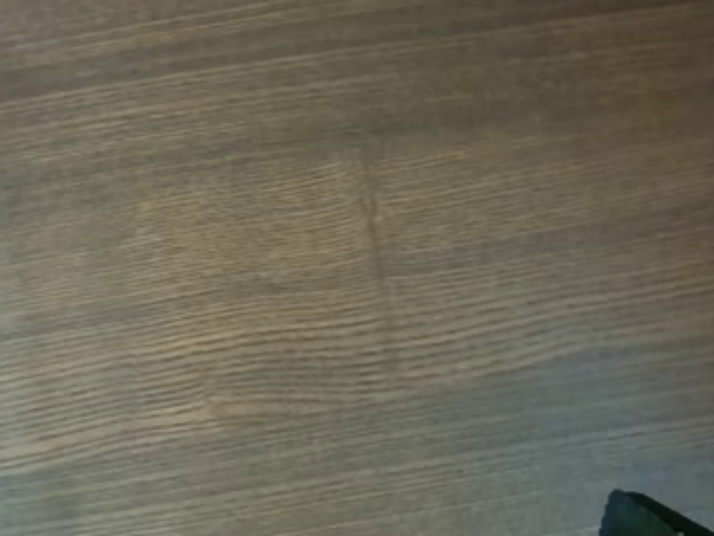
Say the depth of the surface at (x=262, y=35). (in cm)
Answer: It's about 29.3 cm away.
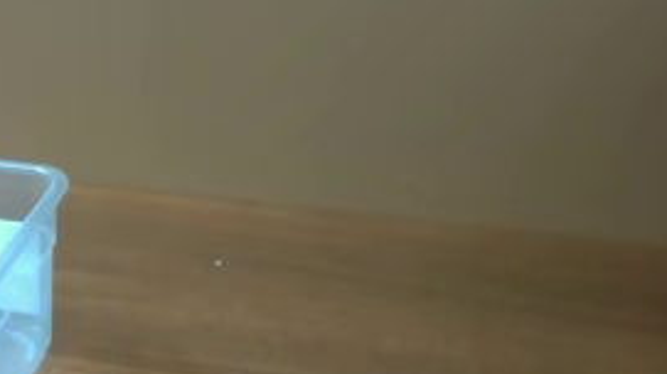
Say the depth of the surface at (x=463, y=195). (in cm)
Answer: It's about 63.3 cm away.
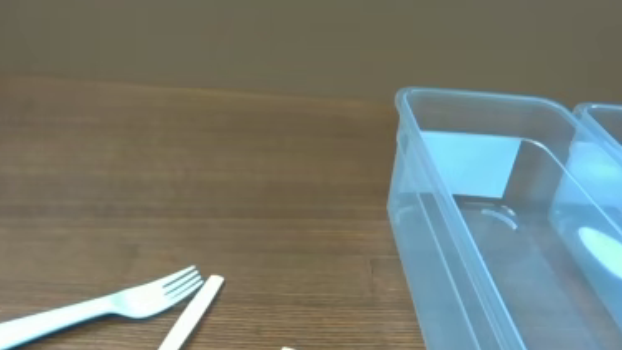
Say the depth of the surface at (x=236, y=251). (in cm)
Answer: It's about 37.9 cm away.
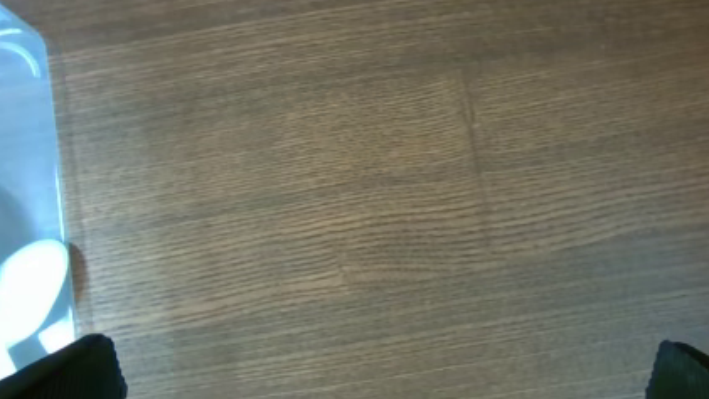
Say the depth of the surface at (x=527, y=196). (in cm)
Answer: It's about 27.2 cm away.
